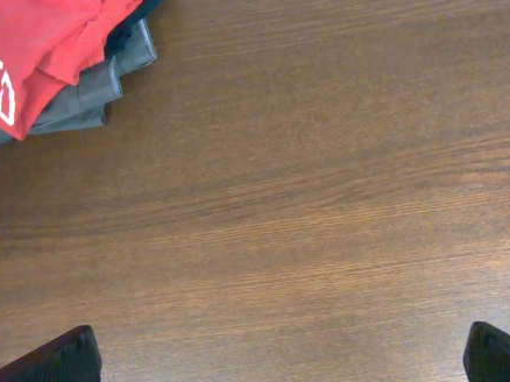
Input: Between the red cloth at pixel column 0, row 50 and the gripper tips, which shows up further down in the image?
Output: the gripper tips
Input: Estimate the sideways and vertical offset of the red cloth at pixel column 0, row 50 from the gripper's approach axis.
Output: left: 24.2 centimetres, up: 5.4 centimetres
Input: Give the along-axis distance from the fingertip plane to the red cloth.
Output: 27.5 centimetres
